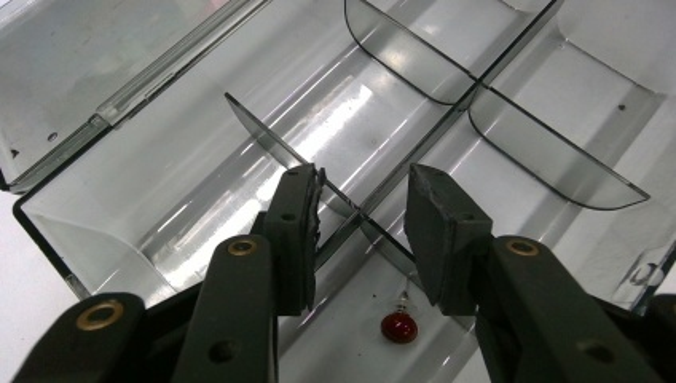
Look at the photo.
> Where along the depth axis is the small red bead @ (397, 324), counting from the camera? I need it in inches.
4.1 in
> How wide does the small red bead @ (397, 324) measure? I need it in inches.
0.4 in
